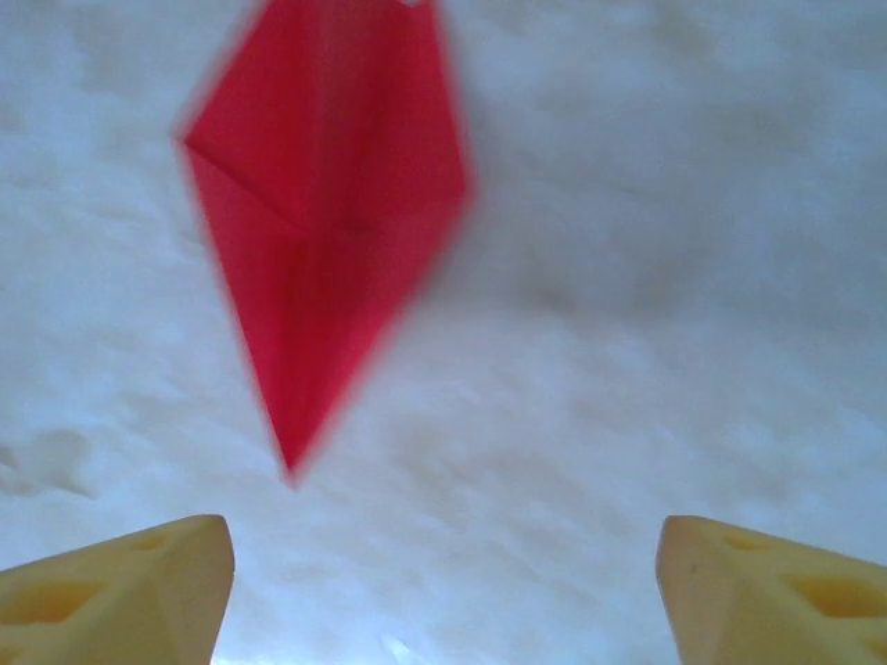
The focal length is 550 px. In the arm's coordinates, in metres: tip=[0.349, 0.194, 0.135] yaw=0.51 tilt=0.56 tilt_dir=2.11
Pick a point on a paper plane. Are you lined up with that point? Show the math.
Paper plane: at (326, 208)
Going straight down, the gripper lands at: (450, 460)
Error right in the image: about -0.051 m
Error up in the image: about 0.104 m
Image right, in the arm's axes = (cos(yaw), sin(yaw)) = (cos(0.51), sin(0.51)) = (0.873, 0.488)
Image up, in the arm's axes = (-sin(yaw), cos(yaw)) = (-0.488, 0.873)
Move = error right * image right + error up * image up = -0.051 * (0.873, 0.488) + 0.104 * (-0.488, 0.873) = (-0.095, 0.066) m
New position = tip + move = (0.349, 0.194) + (-0.095, 0.066) = (0.254, 0.260) m
Distance to move = sqrt((-0.095)^2 + 0.066^2) = 0.116 m
Lined up (within 0.02 m)? 0.116 >= 0.02, so no
